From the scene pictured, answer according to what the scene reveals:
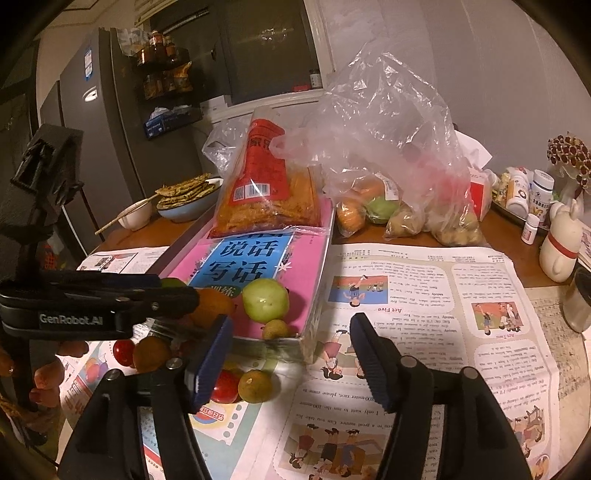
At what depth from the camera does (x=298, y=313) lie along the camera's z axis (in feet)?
0.674

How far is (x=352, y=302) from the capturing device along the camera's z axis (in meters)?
0.219

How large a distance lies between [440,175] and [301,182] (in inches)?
8.11

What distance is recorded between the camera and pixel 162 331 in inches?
8.32

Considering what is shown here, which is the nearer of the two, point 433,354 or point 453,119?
point 433,354

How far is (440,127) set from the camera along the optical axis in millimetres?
183

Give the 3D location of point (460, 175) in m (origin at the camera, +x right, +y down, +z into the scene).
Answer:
(0.189, -0.094, 0.193)

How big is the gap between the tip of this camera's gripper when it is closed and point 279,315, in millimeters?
50

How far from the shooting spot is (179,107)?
33.84 inches

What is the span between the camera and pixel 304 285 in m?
0.236

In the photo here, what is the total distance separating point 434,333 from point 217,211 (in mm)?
366

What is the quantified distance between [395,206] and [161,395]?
1.071 ft

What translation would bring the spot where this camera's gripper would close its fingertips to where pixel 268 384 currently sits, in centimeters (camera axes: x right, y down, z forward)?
(-1.9, 5.6, 1.8)

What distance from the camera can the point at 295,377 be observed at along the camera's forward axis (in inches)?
6.44

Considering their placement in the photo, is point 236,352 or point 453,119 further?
point 453,119

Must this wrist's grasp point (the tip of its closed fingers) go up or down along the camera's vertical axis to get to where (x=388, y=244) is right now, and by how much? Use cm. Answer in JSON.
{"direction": "up", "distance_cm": 5.5}

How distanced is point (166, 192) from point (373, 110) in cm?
47.2

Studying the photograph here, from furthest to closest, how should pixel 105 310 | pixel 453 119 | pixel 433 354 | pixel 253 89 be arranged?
pixel 253 89 → pixel 453 119 → pixel 433 354 → pixel 105 310

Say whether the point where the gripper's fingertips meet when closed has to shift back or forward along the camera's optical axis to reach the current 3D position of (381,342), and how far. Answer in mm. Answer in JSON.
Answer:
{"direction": "back", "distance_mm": 46}

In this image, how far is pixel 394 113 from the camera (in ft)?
0.703

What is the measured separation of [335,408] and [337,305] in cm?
10.4

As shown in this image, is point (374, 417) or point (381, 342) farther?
point (374, 417)

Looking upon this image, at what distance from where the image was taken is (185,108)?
0.892 meters

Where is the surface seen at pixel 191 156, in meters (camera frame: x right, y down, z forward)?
(-0.638, -0.636, 1.216)

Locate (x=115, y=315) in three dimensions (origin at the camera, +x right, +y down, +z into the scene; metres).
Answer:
(-0.087, 0.028, 0.083)

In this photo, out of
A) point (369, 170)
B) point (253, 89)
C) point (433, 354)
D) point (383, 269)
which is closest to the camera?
point (433, 354)

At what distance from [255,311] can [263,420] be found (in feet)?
0.292
